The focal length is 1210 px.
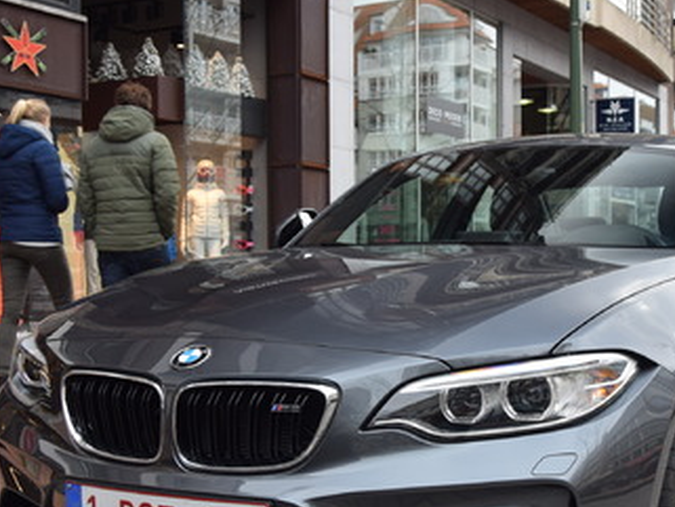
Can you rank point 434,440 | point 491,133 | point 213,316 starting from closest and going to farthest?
point 434,440 < point 213,316 < point 491,133

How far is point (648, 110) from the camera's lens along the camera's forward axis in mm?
27067

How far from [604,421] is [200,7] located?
11777mm

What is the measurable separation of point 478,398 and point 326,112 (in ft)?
40.8

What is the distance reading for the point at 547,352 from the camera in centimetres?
278

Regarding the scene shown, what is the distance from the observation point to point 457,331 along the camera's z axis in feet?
9.41

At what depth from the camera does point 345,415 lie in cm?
272

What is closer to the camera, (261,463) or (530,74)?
(261,463)

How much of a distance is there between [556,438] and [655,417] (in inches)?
13.4

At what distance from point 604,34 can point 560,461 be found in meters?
20.4

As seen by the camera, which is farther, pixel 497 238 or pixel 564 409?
pixel 497 238

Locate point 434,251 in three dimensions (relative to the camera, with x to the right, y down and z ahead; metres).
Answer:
(0.31, -0.01, 3.93)

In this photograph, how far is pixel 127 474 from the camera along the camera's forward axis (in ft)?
9.52

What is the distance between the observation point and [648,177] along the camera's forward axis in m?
4.19

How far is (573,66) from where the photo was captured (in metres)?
13.4

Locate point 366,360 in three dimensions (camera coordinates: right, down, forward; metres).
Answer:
(0.07, 0.25, 2.80)

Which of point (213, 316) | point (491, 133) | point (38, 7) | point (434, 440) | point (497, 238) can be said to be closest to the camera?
point (434, 440)

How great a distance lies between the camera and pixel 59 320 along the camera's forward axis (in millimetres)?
3580

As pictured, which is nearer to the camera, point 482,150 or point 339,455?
point 339,455

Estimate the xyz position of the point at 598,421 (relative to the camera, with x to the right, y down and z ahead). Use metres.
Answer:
(0.60, 0.38, 2.72)

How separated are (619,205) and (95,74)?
33.8ft

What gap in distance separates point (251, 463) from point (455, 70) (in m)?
15.7

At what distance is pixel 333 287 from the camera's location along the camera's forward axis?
338 cm
